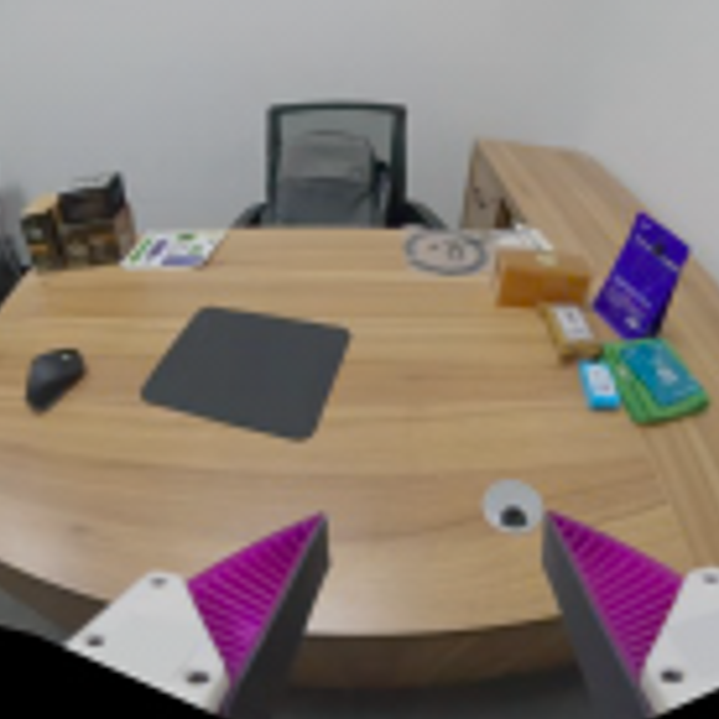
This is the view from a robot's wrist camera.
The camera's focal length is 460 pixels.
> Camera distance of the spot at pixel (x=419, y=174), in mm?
Approx. 1882 millimetres
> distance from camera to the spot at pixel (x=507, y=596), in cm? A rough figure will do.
Approx. 39 centimetres
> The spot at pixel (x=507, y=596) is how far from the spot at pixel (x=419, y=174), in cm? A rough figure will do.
Approx. 183 centimetres
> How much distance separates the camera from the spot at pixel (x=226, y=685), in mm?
Approx. 69 millimetres
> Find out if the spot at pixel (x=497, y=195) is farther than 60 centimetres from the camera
Yes
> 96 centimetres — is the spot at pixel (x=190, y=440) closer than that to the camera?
Yes
